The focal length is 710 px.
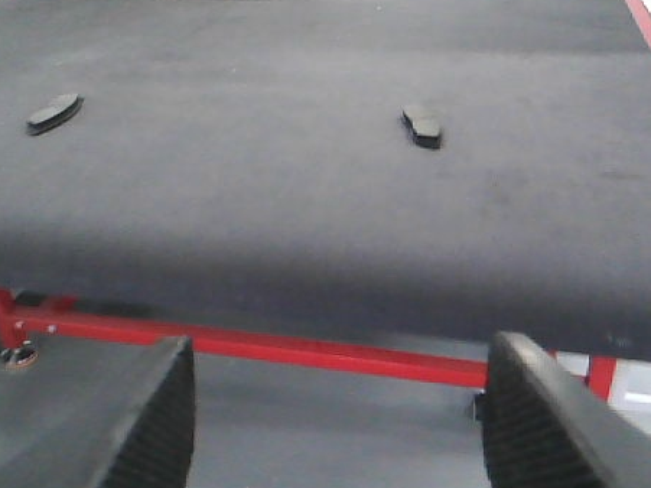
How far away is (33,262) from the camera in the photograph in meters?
0.695

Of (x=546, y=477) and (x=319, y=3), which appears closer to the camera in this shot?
(x=546, y=477)

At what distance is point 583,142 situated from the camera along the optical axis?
2.627ft

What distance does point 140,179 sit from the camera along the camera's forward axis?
2.508ft

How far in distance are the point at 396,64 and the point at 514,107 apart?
9.01 inches

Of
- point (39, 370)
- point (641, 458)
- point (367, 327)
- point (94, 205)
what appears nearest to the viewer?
point (641, 458)

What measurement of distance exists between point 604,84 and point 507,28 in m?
0.296

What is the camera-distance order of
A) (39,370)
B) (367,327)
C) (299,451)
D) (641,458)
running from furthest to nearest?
1. (39,370)
2. (299,451)
3. (367,327)
4. (641,458)

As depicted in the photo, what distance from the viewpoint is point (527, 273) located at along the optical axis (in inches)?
24.29

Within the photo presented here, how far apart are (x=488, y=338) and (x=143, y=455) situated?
0.559 meters

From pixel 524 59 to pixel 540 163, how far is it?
34.9cm

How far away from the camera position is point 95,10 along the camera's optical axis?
4.528 ft

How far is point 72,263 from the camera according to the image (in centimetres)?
68.6

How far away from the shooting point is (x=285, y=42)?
1.160m

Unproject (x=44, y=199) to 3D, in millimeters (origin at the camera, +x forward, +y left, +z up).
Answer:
(742, 290, 46)

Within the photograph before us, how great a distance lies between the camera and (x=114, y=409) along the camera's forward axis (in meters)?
0.092

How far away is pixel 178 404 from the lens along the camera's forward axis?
108 mm

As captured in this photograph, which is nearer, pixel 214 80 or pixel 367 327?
pixel 367 327

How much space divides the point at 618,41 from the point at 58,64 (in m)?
0.872

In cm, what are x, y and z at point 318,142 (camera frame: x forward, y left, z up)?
(82.4, 0.8, 11.9)

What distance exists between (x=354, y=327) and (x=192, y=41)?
0.722 meters

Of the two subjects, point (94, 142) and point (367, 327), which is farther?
point (94, 142)

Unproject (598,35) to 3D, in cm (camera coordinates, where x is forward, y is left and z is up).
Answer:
(114.1, -44.2, 33.9)
